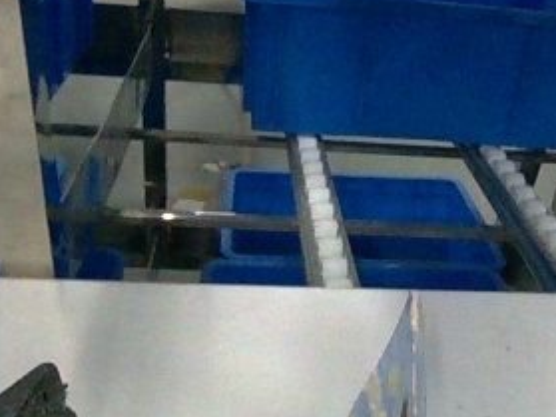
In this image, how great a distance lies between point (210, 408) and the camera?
46.7 cm

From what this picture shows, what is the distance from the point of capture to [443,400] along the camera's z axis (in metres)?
0.481

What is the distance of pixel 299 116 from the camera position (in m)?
0.936

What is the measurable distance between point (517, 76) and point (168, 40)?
526 mm

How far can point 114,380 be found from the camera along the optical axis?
0.479m

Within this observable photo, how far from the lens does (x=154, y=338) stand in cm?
50.6

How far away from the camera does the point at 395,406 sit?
329 millimetres

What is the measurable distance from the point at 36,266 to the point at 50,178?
2.48 inches

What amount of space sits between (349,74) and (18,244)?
0.494 m

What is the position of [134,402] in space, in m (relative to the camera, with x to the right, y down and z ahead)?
(-0.083, 0.113, 0.468)

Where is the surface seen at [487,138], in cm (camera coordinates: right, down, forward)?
(25.8, -8.6, 96.5)

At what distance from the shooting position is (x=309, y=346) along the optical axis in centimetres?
50.9

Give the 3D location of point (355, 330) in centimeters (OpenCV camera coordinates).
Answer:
(5.2, 8.0, 52.3)

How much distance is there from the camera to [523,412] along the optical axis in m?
0.476

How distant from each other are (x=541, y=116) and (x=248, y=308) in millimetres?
571

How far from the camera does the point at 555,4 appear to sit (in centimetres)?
111.8
